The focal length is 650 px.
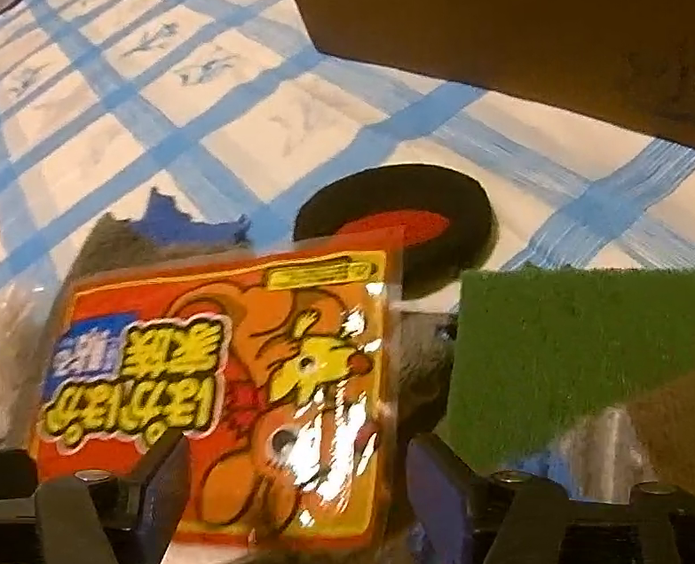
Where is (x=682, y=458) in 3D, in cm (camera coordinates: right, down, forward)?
(7.7, 4.0, 13.4)

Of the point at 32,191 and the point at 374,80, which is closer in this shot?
the point at 374,80

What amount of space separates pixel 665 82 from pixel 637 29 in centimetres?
2.7

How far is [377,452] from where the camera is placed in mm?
187

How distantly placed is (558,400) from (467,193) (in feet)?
0.421

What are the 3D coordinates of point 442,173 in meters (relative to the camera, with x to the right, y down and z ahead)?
(0.042, -0.048, 0.290)

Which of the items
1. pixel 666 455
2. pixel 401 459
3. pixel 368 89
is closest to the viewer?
pixel 666 455

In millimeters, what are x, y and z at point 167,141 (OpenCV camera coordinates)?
(-114, -90, 405)

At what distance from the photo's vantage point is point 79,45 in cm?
58.4

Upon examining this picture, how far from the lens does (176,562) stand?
0.188m

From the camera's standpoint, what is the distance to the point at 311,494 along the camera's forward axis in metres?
0.185

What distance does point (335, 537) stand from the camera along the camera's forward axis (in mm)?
177

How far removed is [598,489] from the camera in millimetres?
140

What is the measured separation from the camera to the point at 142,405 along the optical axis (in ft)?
0.717

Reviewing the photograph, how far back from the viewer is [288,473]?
190 mm

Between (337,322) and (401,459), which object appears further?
(337,322)

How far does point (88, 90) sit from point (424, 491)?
0.492m

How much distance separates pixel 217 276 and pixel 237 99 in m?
0.206

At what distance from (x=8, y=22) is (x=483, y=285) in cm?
83.0

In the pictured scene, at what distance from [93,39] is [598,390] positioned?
1.904ft

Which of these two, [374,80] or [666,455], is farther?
[374,80]

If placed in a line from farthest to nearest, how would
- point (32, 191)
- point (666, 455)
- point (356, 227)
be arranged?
1. point (32, 191)
2. point (356, 227)
3. point (666, 455)

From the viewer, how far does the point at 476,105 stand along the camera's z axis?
0.334 m
